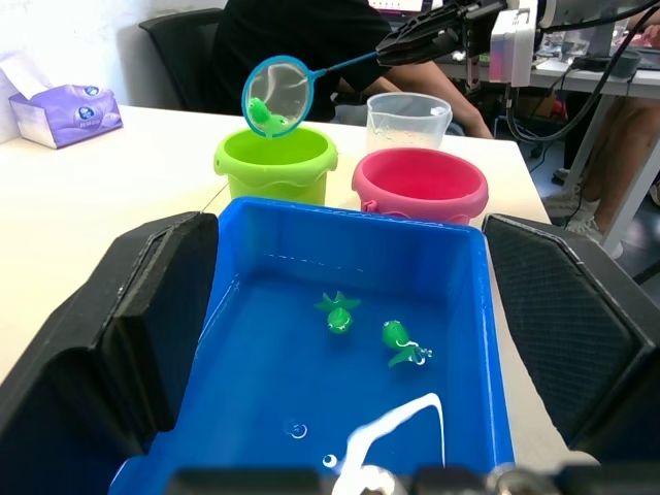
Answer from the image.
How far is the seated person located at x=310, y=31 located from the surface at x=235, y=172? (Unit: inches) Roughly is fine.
29
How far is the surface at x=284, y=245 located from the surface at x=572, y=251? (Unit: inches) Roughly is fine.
11
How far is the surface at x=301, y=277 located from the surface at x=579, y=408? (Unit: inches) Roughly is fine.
11
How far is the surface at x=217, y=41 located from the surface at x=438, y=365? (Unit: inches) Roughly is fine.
43
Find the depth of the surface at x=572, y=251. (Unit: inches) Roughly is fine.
3
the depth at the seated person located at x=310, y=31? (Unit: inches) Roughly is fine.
37
